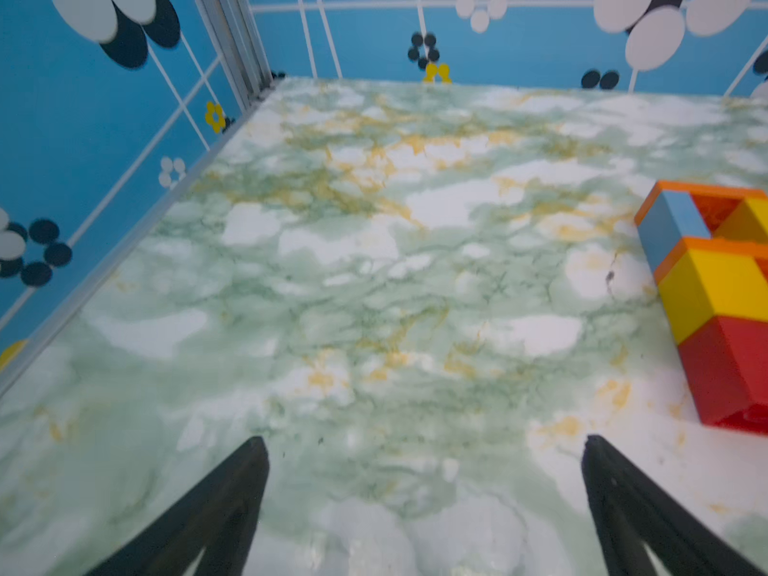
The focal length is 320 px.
The gap between the jaw tips and the yellow brick at (x=714, y=282) is about 6.6 inches.
